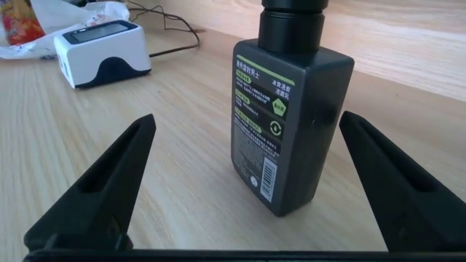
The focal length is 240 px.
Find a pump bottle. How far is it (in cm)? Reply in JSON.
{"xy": [289, 124], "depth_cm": 11.7}
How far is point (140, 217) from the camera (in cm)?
15.6
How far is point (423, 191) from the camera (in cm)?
7.6
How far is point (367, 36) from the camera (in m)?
0.376
